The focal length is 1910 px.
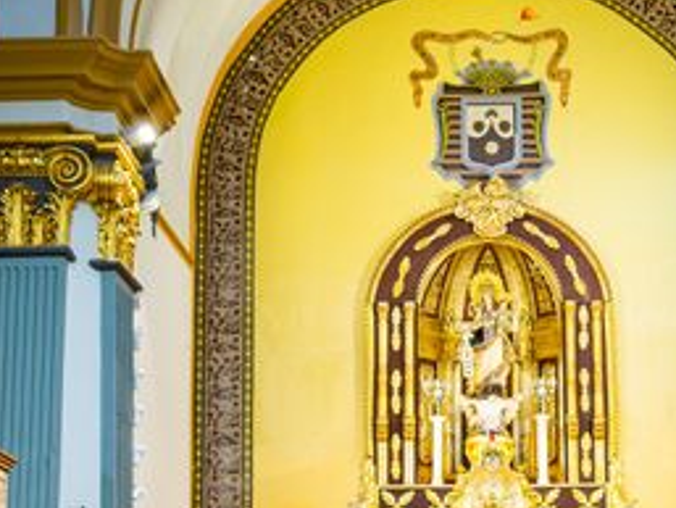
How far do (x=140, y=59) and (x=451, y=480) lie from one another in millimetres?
5898

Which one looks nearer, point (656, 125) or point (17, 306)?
point (17, 306)

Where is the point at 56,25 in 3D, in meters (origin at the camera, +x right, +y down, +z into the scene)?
(-2.09, -1.70, 14.59)

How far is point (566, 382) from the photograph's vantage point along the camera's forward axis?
1867 cm

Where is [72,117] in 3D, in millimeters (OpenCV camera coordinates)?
(-1977, -1017, 14597)

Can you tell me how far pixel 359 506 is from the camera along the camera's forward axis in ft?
60.2

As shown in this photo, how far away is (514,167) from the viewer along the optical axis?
19.2 metres

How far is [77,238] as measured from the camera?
14478mm

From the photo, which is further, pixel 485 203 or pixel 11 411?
pixel 485 203

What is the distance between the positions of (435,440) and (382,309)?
148 cm

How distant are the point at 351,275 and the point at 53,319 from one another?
5.64 m

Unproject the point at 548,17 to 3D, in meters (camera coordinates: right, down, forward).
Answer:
(2.15, -2.42, 19.58)

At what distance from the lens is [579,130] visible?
759 inches

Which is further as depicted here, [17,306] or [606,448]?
[606,448]

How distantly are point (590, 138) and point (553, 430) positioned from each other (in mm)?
2986

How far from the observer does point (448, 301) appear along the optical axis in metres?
19.2

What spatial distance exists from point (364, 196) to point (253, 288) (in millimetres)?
1450

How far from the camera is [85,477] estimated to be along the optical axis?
14.1 m

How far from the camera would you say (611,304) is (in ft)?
61.6

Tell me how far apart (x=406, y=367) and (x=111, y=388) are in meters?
5.00

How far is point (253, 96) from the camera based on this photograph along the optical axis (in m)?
19.3
